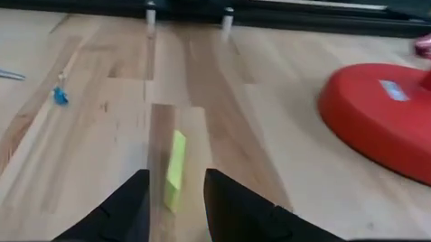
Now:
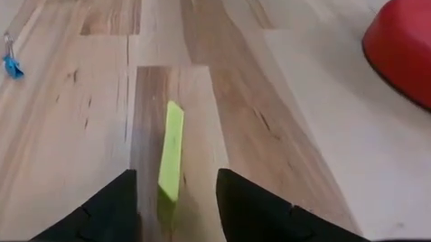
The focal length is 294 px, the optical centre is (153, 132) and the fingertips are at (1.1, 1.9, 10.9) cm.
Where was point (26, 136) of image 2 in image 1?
[73, 146]
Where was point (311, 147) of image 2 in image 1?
[272, 168]
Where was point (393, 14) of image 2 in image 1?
[335, 82]
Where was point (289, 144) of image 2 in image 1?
[257, 165]
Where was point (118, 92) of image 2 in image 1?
[138, 121]
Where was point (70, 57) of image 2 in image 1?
[102, 93]
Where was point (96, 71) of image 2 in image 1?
[121, 104]
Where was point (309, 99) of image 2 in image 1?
[274, 136]
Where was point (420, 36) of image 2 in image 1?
[350, 99]
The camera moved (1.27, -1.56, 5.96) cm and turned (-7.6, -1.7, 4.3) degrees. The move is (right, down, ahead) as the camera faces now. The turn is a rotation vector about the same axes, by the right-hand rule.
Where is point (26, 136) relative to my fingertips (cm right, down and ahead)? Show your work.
Match in image 1: (73, 146)
Lens distortion: small
With the camera's turn undone = (73, 146) rotated by (7.6, 1.7, -4.3) degrees = (82, 113)
Shift in x = 82 - 26 = 56 px
Pixels from centre = 82 - 153 = -71 px
Depth = (focal length * move right - pixels from centre * move ahead) / shift = (294 * 1.27 - (-71) * 5.96) / 56 = (373.38 - (-423.16)) / 56 = 796.54 / 56 = 14.2 cm
Right of the camera = (x - centre x) * depth / focal length = (26 - 153) * 14.2 / 294 = -6.1 cm
Down from the camera = (y - centre y) * depth / focal length = (136 - 132) * 14.2 / 294 = 0.2 cm
From the fingertips = (right, down, depth) - fingertips = (-6.1, 0.2, 14.2) - (1.1, 1.9, 10.9) = (-7.2, -1.7, 3.3) cm
Between the fingers? no
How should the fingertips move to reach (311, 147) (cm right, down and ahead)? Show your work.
Match in image 1: (272, 168)
Lens distortion: small
With the camera's turn undone = (272, 168) rotated by (7.6, 1.7, -4.3) degrees = (283, 120)
Shift in x = 283 - 311 = -28 px
Pixels from centre = 283 - 153 = 130 px
Depth = (focal length * move right - pixels from centre * move ahead) / shift = (294 * 1.27 - 130 * 5.96) / (-28) = (373.38 - 774.8) / (-28) = -401.42 / (-28) = 14.3 cm
Right of the camera = (x - centre x) * depth / focal length = (311 - 153) * 14.3 / 294 = 7.7 cm
Down from the camera = (y - centre y) * depth / focal length = (147 - 132) * 14.3 / 294 = 0.7 cm
From the fingertips = (right, down, depth) - fingertips = (7.7, 0.7, 14.3) - (1.1, 1.9, 10.9) = (6.6, -1.2, 3.4) cm
Between the fingers? no
